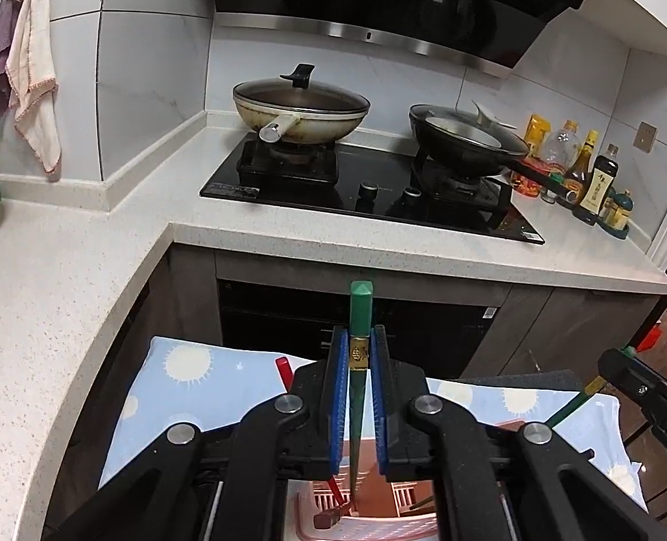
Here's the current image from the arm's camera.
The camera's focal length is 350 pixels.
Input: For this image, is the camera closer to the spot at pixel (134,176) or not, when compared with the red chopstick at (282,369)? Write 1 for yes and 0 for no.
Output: 0
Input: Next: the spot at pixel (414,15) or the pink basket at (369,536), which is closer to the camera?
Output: the pink basket at (369,536)
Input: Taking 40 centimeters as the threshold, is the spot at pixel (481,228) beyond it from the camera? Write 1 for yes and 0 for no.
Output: 1
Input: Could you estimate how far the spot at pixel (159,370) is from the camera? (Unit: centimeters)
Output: ~39.4 centimeters
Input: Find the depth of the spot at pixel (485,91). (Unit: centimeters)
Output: ~94.1 centimeters
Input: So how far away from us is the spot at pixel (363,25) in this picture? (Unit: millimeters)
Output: ~783 millimeters
